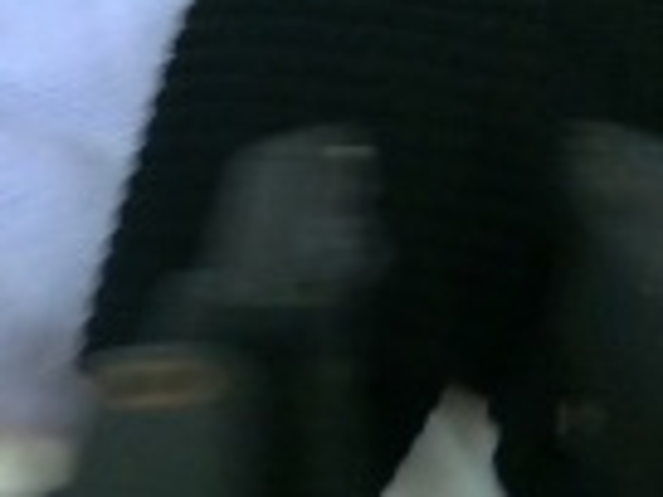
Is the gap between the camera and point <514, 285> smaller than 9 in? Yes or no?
yes

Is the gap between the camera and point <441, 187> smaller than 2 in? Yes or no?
no

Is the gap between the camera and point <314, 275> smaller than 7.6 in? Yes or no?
yes

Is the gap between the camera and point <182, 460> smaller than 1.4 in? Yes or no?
no

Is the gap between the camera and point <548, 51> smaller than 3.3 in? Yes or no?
no

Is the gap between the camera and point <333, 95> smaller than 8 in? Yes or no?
yes

